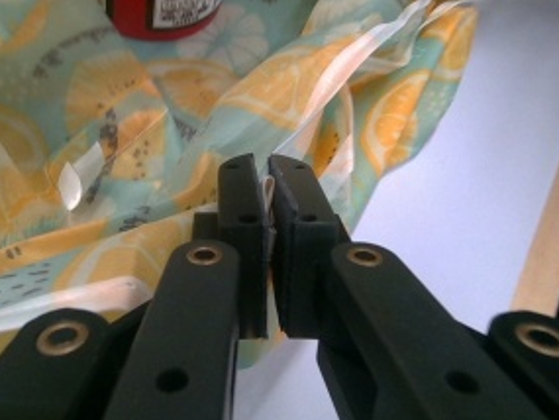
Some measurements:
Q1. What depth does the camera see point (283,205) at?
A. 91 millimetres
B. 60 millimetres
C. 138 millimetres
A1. A

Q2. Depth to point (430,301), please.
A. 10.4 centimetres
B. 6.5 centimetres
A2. B

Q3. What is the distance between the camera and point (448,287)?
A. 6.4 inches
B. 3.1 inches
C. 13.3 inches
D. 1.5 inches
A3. A

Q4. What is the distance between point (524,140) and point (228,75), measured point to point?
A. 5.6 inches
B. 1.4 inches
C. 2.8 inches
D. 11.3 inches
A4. A

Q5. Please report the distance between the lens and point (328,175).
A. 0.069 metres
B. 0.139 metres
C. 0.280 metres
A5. B

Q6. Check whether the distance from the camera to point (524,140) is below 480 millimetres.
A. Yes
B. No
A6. A

